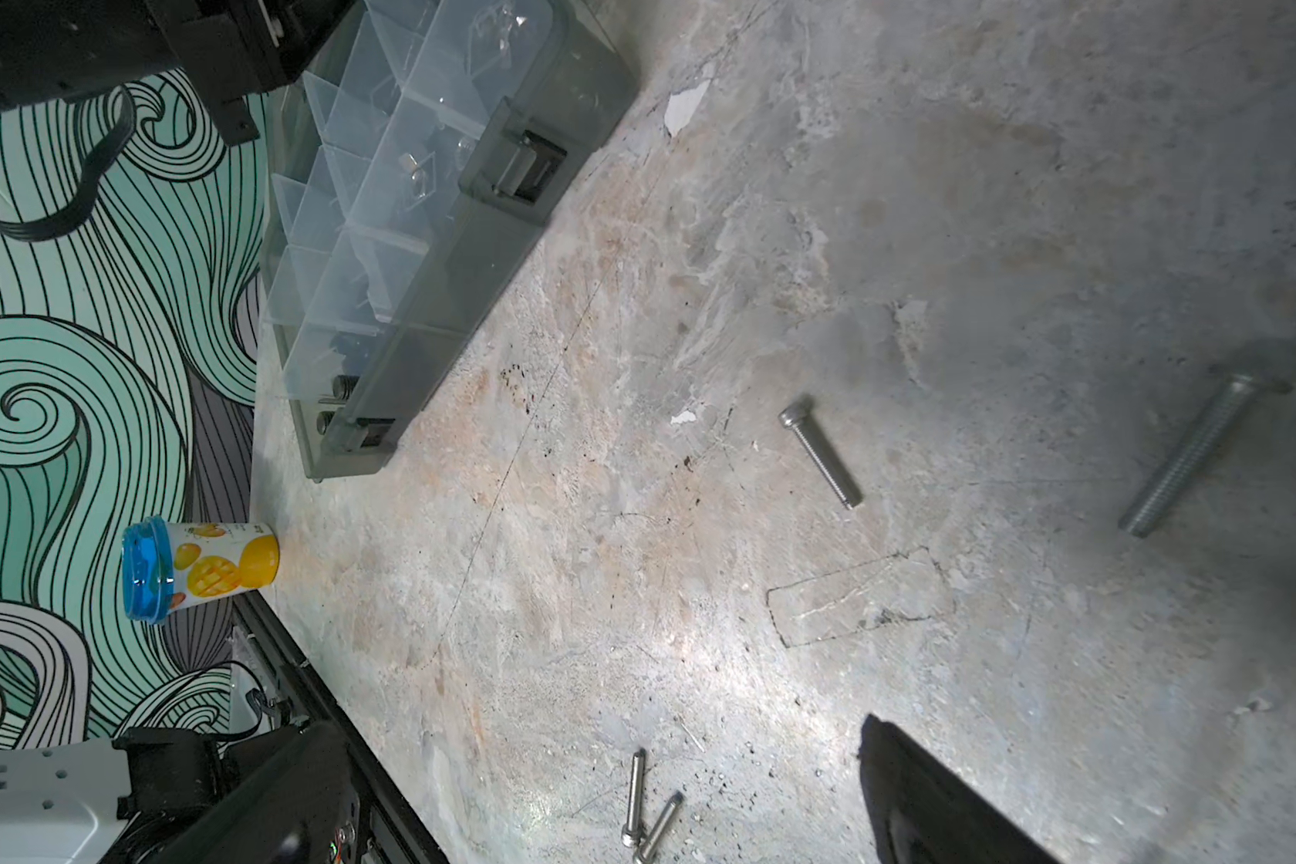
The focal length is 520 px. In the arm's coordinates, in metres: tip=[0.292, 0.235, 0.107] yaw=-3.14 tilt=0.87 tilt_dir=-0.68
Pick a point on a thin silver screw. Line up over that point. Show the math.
Thin silver screw: at (639, 757)
Spot straight below the gripper: (805, 632)
Error right in the picture ≈ -0.069 m
Error up in the picture ≈ -0.061 m
Picture right, in the arm's axes = (cos(yaw), sin(yaw)) = (cos(-3.14), sin(-3.14)) = (-1.000, -0.002)
Picture up, in the arm's axes = (-sin(yaw), cos(yaw)) = (0.002, -1.000)
Move = error right · picture right + error up · picture up = -0.069 · (-1.000, -0.002) + (-0.061) · (0.002, -1.000) = (0.069, 0.061) m
New position = tip + move = (0.292, 0.235) + (0.069, 0.061) = (0.361, 0.296) m
Length of the move = √(0.069² + 0.061²) = 0.092 m
Lined up before the move (within 0.02 m)? 0.092 ≥ 0.02, so no
